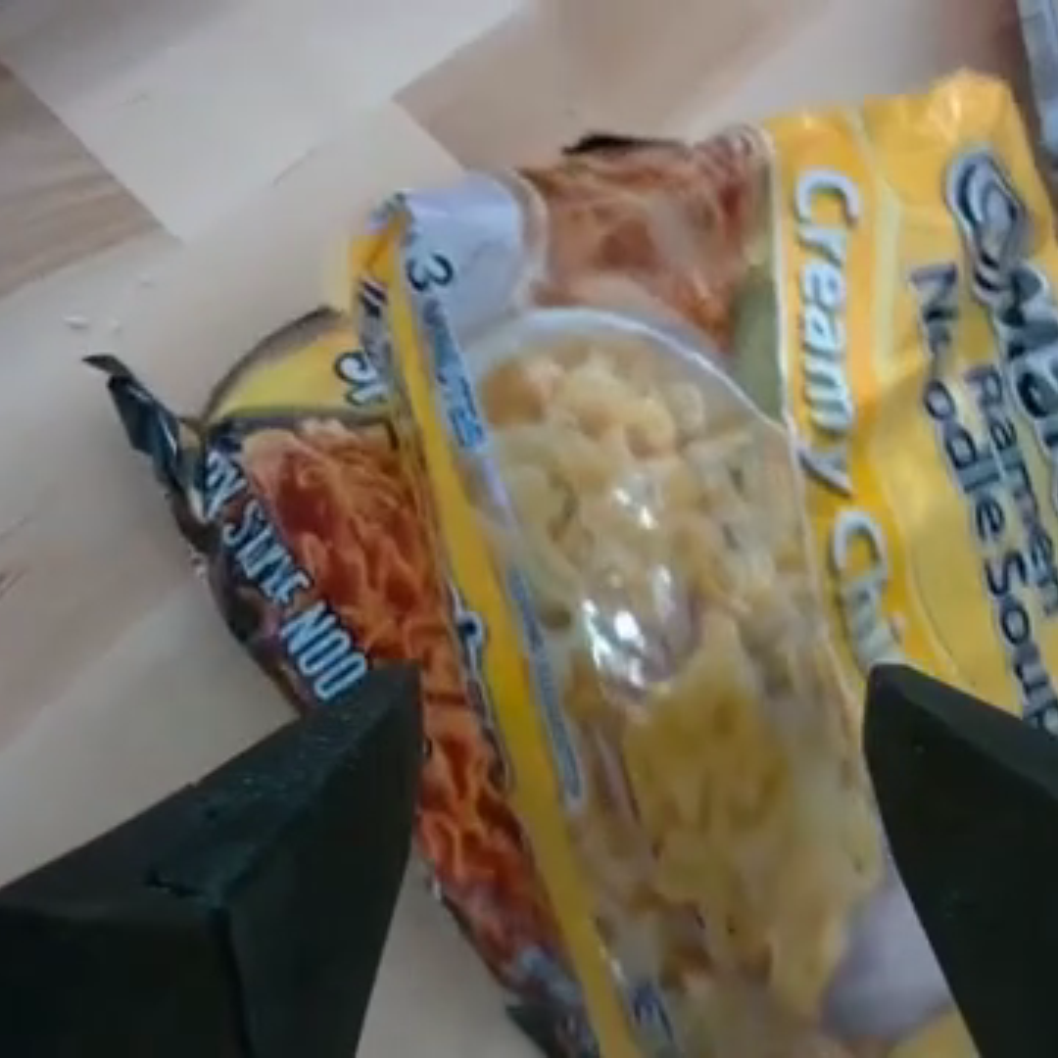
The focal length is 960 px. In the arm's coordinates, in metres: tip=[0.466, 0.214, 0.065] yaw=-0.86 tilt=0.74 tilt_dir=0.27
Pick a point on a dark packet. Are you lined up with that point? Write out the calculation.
Dark packet: pixel (295, 559)
Where the gripper would land, going straight down: (648, 705)
Offset right in the picture ≈ -0.038 m
Offset up in the picture ≈ 0.020 m
Picture right, in the arm's axes = (cos(yaw), sin(yaw)) = (cos(-0.86), sin(-0.86)) = (0.652, -0.758)
Picture up, in the arm's axes = (-sin(yaw), cos(yaw)) = (0.758, 0.652)
Move = offset right × picture right + offset up × picture up = -0.038 × (0.652, -0.758) + 0.020 × (0.758, 0.652) = (-0.010, 0.042) m
Target = tip + move = (0.466, 0.214) + (-0.010, 0.042) = (0.456, 0.256) m
Length of the move = √((-0.010)² + 0.042²) = 0.043 m
Lined up (within 0.02 m)? 0.043 ≥ 0.02, so no
